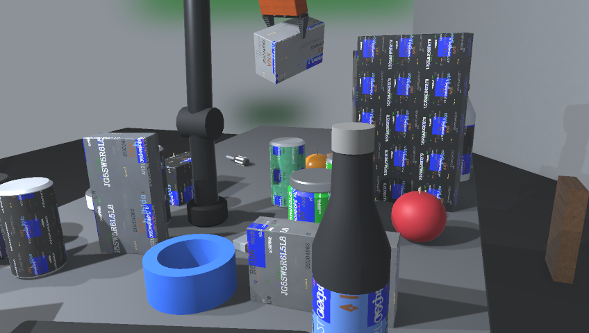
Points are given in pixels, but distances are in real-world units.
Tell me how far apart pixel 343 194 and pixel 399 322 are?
0.741ft

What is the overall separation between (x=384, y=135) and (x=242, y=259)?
0.352 metres

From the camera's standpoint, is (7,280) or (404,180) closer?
(7,280)

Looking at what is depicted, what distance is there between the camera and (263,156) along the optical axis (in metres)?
1.147

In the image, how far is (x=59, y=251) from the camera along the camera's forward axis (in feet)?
1.843

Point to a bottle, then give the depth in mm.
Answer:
(351, 242), 290 mm

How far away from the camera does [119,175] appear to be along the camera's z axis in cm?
57.6

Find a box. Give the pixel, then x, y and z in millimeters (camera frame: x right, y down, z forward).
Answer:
[126,191], at (-234, 34, 581)

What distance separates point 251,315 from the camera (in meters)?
0.462

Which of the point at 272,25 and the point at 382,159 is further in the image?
the point at 272,25

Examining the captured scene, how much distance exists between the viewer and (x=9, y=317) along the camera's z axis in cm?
46.7

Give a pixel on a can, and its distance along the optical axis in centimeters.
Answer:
[284,165], 74.4 centimeters

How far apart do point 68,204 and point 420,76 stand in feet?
2.303

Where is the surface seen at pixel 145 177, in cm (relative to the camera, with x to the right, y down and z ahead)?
(-20.4, 1.5, 57.1)

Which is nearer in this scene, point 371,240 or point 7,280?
point 371,240

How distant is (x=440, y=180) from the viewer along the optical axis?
73.1 centimetres

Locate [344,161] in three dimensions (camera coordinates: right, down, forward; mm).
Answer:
(35, -3, 286)

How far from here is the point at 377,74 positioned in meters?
0.742

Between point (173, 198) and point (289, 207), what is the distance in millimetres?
282

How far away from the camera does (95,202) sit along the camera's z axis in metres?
0.593
